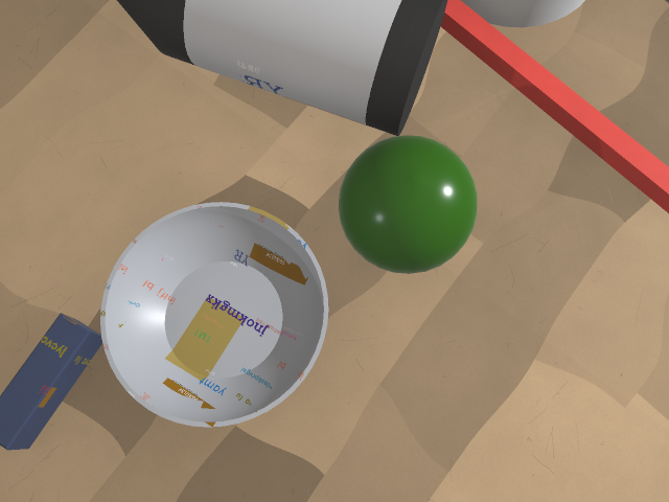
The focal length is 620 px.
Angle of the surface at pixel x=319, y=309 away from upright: 30 degrees
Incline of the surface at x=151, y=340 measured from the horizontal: 42 degrees
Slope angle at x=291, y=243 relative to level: 60 degrees
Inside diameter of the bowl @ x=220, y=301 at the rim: 8.6 centimeters
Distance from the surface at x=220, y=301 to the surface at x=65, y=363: 6.5 centimeters
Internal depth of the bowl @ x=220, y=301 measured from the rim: 2.1 centimeters
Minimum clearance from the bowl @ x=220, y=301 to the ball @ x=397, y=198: 1.5 centimeters
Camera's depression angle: 74 degrees
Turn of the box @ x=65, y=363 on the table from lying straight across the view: 59 degrees
